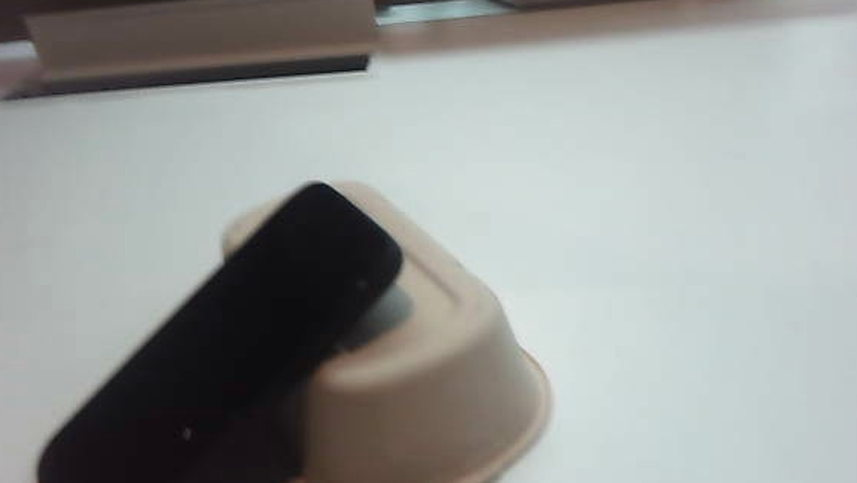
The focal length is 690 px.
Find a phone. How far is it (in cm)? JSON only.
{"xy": [186, 439], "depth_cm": 24.1}
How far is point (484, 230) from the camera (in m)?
0.406
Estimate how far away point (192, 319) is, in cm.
27.0
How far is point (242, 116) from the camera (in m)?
0.597
